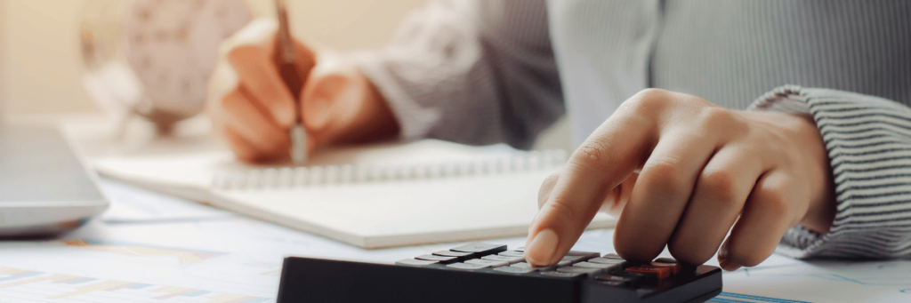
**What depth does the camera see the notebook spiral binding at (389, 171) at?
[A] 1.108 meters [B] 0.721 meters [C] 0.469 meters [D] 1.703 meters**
C

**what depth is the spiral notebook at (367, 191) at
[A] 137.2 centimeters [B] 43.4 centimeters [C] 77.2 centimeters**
B

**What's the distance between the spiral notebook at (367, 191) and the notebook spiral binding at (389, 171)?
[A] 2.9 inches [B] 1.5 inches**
B

